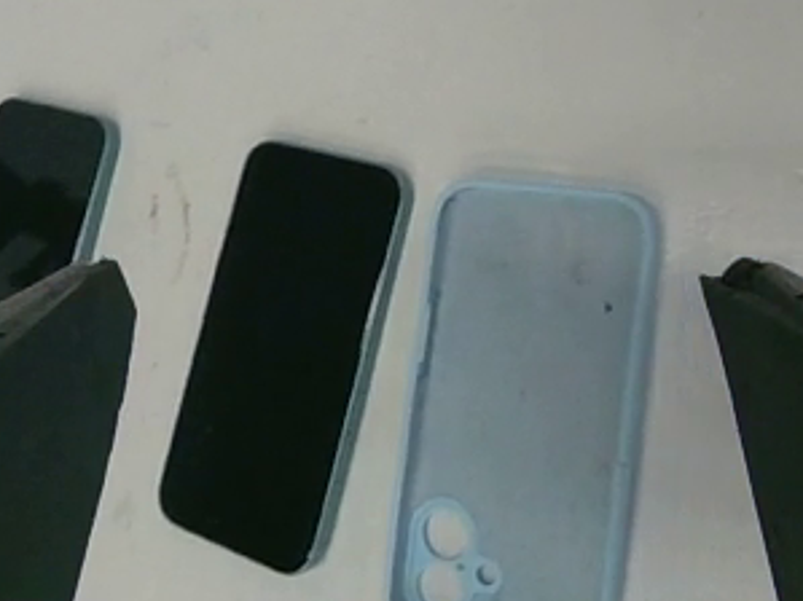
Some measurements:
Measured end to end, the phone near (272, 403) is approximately fourteen centimetres.
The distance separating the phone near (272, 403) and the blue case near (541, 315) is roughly eleven centimetres.
